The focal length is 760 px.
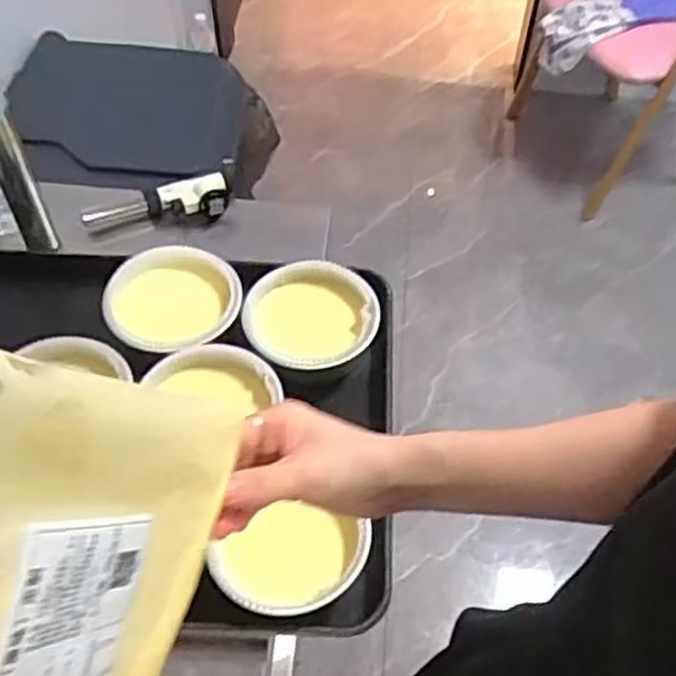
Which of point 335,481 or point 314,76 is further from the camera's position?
point 314,76

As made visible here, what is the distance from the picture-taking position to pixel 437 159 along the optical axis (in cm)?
215.5

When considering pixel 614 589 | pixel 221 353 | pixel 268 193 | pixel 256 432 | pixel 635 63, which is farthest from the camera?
pixel 268 193

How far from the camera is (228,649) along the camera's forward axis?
24.94 inches

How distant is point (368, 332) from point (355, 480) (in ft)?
1.121

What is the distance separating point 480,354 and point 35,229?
1.090 metres

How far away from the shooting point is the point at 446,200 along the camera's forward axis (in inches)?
80.24

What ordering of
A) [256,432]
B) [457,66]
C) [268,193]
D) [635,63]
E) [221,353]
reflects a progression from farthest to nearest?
[457,66]
[268,193]
[635,63]
[221,353]
[256,432]

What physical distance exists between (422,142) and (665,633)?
2.023 meters

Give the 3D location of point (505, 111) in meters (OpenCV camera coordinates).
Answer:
(0.490, -0.662, 2.238)

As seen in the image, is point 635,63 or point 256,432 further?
point 635,63

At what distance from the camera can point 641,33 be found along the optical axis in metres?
1.738

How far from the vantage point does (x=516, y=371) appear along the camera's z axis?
1.691 metres

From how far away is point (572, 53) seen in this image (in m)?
1.771

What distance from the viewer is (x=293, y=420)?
1.473 ft

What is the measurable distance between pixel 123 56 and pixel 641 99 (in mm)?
1569

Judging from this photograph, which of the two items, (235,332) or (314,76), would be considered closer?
(235,332)

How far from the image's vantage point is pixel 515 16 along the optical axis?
8.232 feet

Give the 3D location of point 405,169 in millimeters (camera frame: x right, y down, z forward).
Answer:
(189, -469, 2142)

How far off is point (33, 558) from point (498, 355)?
151.9cm

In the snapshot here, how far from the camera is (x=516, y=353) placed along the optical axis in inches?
67.82

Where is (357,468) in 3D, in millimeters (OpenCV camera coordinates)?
(11, 75, 436)

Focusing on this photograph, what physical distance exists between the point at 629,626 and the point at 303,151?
193.4 cm
